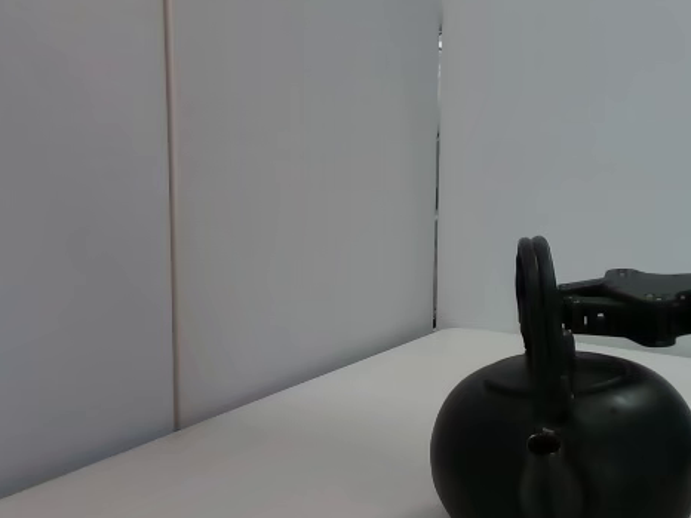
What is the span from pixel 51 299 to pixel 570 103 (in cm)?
55.4

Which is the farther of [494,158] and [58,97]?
[494,158]

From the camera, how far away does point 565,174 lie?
908mm

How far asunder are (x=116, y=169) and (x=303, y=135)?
0.21 meters

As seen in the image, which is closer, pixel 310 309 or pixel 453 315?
pixel 310 309

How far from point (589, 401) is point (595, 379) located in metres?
0.02

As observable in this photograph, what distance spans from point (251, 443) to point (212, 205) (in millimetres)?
177

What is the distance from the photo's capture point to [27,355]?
0.55 metres

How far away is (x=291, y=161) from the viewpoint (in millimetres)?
751

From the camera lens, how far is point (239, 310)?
0.71 meters

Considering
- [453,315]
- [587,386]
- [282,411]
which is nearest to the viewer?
[587,386]

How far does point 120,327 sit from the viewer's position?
0.61 m

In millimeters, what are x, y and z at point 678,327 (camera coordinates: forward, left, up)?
(457, -169, -35)

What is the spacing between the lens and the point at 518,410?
422 mm

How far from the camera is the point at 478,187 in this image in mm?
958

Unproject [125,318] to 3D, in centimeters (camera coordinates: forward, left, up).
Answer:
(61.0, 14.8, -4.0)

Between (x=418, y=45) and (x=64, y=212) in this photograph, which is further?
(x=418, y=45)

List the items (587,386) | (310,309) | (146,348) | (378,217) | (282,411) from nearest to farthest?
1. (587,386)
2. (146,348)
3. (282,411)
4. (310,309)
5. (378,217)

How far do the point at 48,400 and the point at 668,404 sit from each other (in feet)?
1.19

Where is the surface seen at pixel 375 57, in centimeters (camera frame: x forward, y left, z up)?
(84.8, -2.9, 18.9)

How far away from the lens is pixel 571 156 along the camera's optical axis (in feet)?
2.96

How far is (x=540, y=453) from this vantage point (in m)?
0.41

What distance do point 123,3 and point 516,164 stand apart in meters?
0.47
